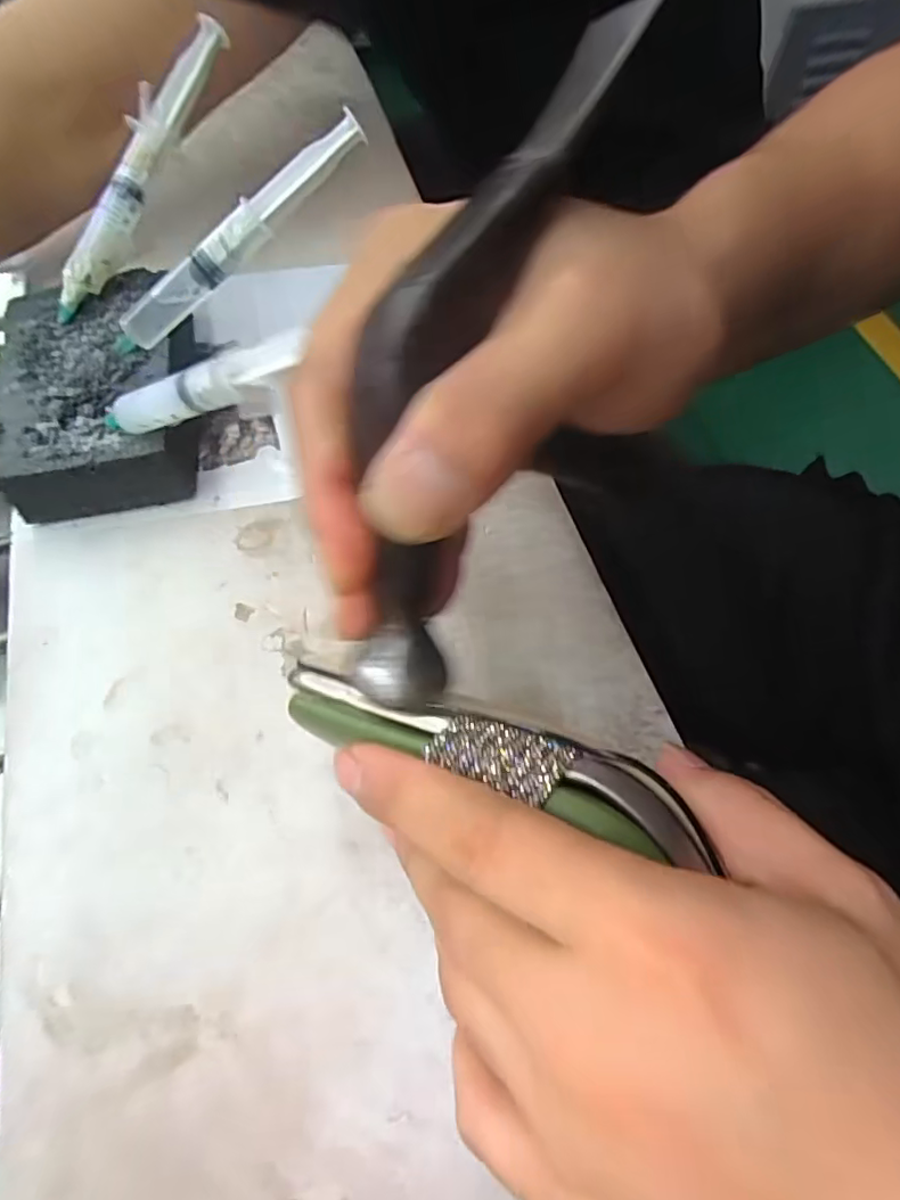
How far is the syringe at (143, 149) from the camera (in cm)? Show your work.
Endpoints: (209, 17), (60, 320)
Actual size ≈ 16.5 cm
Apparent size = sqrt((209 - 60)^2 + (320 - 17)^2) = 338 px
Focal length ≈ 640 px
Depth = focal length * actual size / apparent size = 640 * 16.5 / 338 = 31.2 cm
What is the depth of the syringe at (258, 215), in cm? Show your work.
Endpoints: (122, 347), (357, 120)
Actual size ≈ 14.5 cm
Apparent size = sqrt((357 - 122)^2 + (347 - 120)^2) = 327 px
Depth = focal length * actual size / apparent size = 640 * 14.5 / 327 = 28.4 cm
